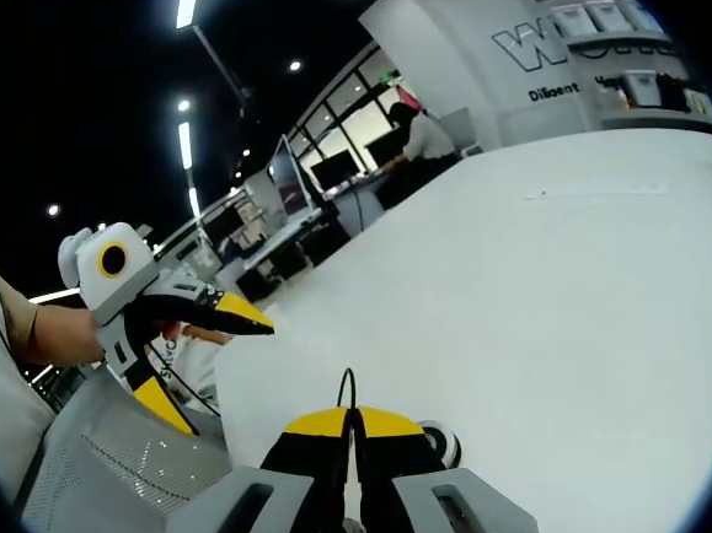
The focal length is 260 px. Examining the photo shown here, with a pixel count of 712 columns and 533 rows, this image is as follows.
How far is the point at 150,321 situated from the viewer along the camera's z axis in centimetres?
17.9

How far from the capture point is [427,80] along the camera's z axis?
1881mm

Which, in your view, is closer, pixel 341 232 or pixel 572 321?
pixel 572 321

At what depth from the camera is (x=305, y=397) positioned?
0.251 meters

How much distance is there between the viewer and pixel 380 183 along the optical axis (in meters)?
2.128

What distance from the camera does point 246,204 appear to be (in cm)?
431.9

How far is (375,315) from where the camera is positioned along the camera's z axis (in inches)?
12.84

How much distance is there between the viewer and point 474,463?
113mm

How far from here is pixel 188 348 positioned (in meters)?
0.908

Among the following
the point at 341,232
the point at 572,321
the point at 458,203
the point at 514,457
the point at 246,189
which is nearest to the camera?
the point at 514,457

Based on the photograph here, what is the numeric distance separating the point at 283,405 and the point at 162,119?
3143 mm

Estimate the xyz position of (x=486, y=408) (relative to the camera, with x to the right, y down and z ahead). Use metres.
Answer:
(0.091, 0.097, 0.144)

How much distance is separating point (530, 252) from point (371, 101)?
3.744m

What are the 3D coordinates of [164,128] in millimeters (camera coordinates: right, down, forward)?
(-2155, -1611, 2042)

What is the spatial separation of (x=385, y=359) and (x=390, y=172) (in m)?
2.103

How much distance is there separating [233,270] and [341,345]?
351.6cm

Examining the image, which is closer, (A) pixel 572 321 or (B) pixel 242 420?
(A) pixel 572 321

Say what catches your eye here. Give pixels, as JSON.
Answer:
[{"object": "ring", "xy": [347, 391]}]
